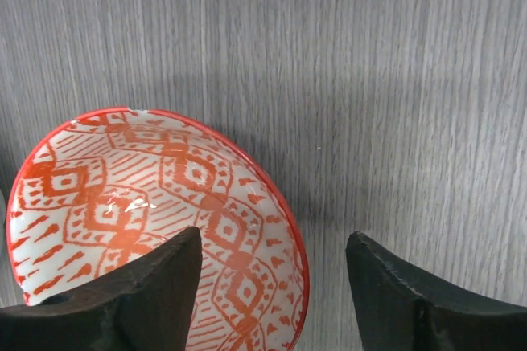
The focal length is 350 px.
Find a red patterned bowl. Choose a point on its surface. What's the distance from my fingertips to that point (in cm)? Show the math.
Where the fingertips would meet: at (273, 239), depth ≈ 14.9 cm
Red patterned bowl: at (145, 217), depth ≈ 16.0 cm
Ahead = object depth - fingertip depth = 16.0 - 14.9 = 1.1 cm
Right of the fingertips ≈ -6.0 cm
Down from the fingertips ≈ -0.9 cm
Total distance = sqrt(ahead^2 + right^2 + down^2) = sqrt(1.1^2 + (-6.0)^2 + (-0.9)^2) = 6.2 cm
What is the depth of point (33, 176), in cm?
12.8
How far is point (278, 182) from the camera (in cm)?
16.4
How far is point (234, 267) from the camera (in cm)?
15.9
